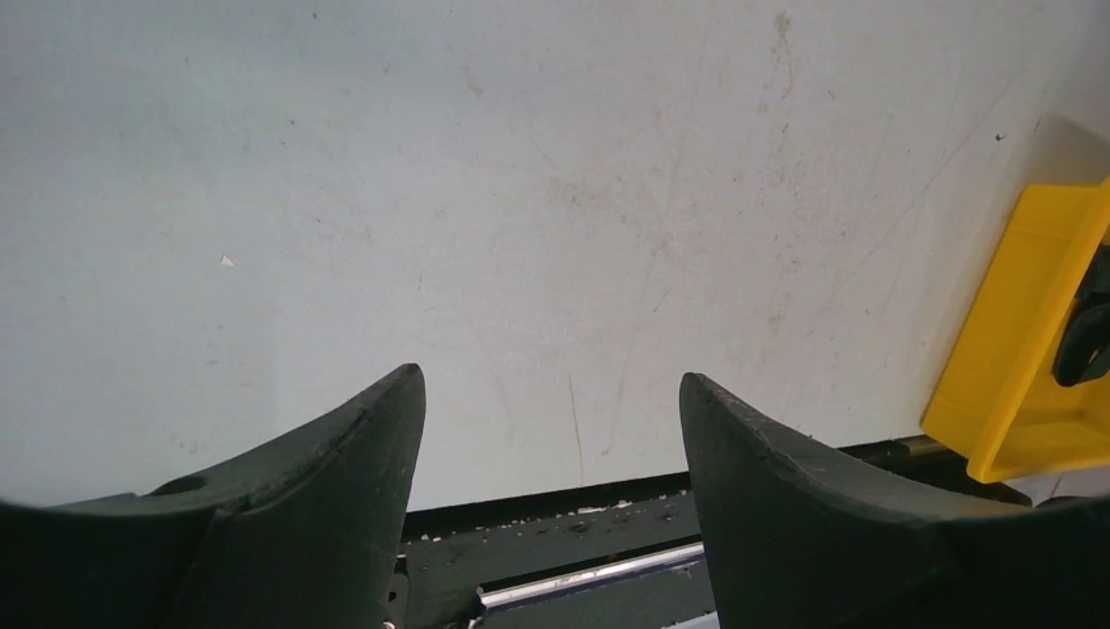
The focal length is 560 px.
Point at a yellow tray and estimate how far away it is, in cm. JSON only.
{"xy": [1054, 235], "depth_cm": 41.7}
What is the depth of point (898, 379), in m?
0.454
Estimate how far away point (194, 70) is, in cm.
18.5
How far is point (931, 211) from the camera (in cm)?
39.8
